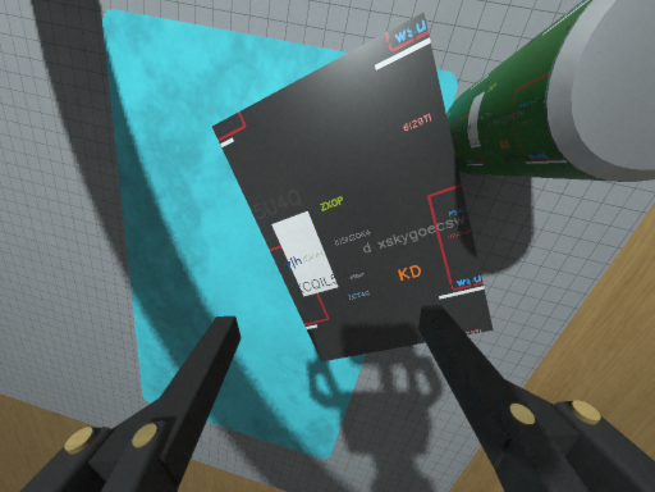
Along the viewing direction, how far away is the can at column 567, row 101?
Roughly 73 mm.

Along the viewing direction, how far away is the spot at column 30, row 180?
Roughly 263 mm.

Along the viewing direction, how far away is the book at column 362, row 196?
Roughly 178 mm.

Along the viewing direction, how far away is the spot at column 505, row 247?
Roughly 207 mm.

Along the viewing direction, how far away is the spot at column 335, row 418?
Roughly 307 mm.

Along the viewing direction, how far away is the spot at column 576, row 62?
Roughly 69 mm.

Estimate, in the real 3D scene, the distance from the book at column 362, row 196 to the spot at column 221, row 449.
They're about 465 mm apart.

